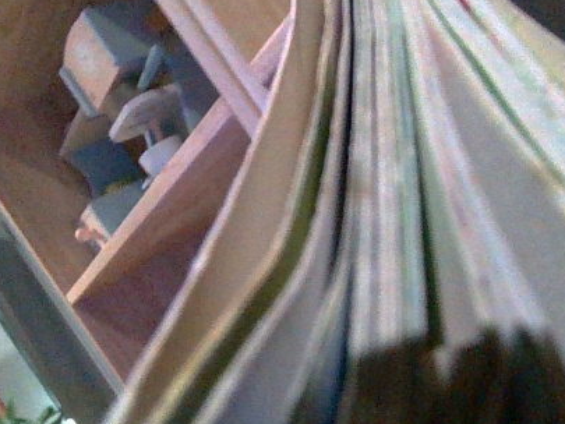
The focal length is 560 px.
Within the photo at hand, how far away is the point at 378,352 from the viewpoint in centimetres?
6.9

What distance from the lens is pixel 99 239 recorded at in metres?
0.83

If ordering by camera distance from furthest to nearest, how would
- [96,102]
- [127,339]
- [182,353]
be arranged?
[127,339], [96,102], [182,353]

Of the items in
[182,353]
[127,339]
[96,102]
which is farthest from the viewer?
[127,339]

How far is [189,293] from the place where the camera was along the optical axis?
0.209 ft

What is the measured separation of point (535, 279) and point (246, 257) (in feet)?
0.12

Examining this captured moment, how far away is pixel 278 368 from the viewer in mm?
66

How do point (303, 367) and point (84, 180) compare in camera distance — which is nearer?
point (303, 367)

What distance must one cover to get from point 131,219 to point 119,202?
25.0 cm

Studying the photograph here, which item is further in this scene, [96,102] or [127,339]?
[127,339]

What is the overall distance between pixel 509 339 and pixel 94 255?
887mm

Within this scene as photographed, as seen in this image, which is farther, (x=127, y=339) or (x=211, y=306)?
(x=127, y=339)

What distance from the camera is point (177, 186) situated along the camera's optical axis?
522mm

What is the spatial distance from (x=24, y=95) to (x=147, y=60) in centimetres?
41.8

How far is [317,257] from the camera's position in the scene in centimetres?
7.1

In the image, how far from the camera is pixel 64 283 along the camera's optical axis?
856 mm

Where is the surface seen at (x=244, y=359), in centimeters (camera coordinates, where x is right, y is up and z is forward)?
(-0.4, -1.7, 6.3)

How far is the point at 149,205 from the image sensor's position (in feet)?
1.80

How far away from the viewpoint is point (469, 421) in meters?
0.07

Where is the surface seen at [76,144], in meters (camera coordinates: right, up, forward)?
(-0.321, 0.105, 0.883)

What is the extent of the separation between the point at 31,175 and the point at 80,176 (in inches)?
2.89

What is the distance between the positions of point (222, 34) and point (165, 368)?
13.90 inches

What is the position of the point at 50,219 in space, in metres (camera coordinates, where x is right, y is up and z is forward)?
(-0.362, -0.013, 0.885)
